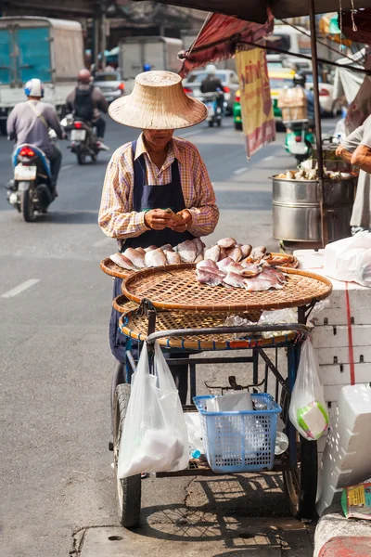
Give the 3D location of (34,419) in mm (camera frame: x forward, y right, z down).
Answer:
(5766, -919, 857)

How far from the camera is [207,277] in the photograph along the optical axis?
4.16 meters

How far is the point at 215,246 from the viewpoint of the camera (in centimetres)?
459

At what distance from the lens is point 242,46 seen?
31.3ft

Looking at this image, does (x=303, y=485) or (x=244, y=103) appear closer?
(x=303, y=485)

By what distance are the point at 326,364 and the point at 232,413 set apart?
63cm

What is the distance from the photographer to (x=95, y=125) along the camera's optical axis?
20156mm

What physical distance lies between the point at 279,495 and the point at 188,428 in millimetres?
635

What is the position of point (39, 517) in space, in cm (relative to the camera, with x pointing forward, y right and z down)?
(441, -68, 111)

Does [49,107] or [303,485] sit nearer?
[303,485]

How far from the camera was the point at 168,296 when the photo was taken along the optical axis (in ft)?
13.0

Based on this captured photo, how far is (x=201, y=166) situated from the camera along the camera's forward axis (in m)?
5.08

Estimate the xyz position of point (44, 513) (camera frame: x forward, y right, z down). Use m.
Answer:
(4.45, -0.67, 1.11)

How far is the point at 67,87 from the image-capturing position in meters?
32.3

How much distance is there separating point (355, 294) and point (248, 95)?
20.5 ft

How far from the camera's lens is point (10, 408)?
5.95 metres

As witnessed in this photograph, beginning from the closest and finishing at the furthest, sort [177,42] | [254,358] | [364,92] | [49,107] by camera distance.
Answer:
[254,358] → [364,92] → [49,107] → [177,42]

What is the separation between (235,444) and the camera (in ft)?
12.8

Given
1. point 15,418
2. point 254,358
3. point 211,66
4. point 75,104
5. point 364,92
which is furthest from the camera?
point 211,66

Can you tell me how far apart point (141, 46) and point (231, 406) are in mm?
43844

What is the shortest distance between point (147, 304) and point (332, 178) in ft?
15.8

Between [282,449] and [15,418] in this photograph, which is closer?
[282,449]

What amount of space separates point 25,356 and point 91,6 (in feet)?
160
